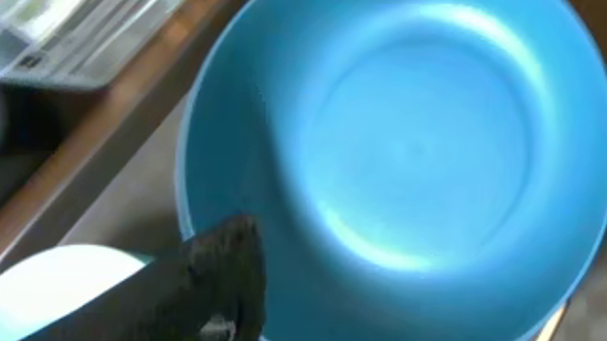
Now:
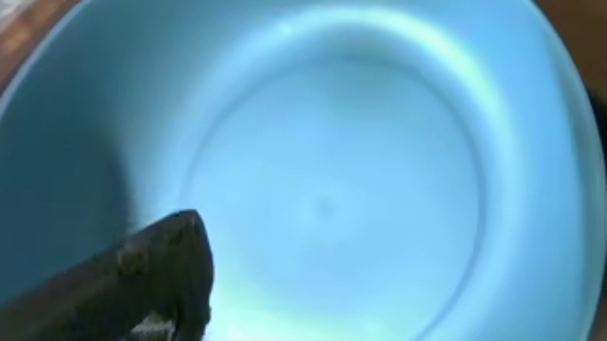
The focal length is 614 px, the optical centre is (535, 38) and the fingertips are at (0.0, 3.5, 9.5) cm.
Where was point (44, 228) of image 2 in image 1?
[226, 166]
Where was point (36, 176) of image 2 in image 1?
[220, 130]
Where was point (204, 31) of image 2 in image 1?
[324, 25]
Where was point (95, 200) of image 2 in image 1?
[253, 149]
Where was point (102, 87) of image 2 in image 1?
[257, 68]
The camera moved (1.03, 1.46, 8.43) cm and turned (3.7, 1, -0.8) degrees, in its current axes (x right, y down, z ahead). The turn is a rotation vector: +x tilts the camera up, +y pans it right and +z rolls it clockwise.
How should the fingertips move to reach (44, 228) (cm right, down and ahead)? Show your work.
Match in image 1: (226, 166)
Lens distortion: small
With the camera's turn undone = (226, 166) rotated by (-3.7, -1, 0.8) degrees = (205, 205)
Parallax in x = 205 - 44 = 161 px
Pixels from centre = 205 - 535 = -330 px
Depth = (focal length × move right - pixels from centre × move ahead) / parallax = (614 × 1.03 - (-330) × 8.43) / 161 = (632.42 - (-2781.9)) / 161 = 3414.32 / 161 = 21.2 cm
Right of the camera ≈ -17.2 cm
Down from the camera ≈ 6.7 cm
Offset = (right, down, depth) - fingertips = (-17.2, 6.7, 21.2) - (0.0, 3.5, 9.5) = (-17.2, 3.2, 11.7) cm
Would closing now pinch that exact spot? no
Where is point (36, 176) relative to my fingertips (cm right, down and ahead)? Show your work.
Match in image 1: (220, 130)
Lens distortion: small
With the camera's turn undone = (220, 130) rotated by (-3.7, -1, 0.8) degrees = (201, 167)
Parallax in x = 201 - 36 = 165 px
Pixels from centre = 201 - 535 = -334 px
Depth = (focal length × move right - pixels from centre × move ahead) / parallax = (614 × 1.03 - (-334) × 8.43) / 165 = (632.42 - (-2815.62)) / 165 = 3448.04 / 165 = 20.9 cm
Right of the camera ≈ -17.2 cm
Down from the camera ≈ 4.8 cm
Offset = (right, down, depth) - fingertips = (-17.2, 4.8, 20.9) - (0.0, 3.5, 9.5) = (-17.2, 1.3, 11.4) cm
Would closing now pinch that exact spot? no
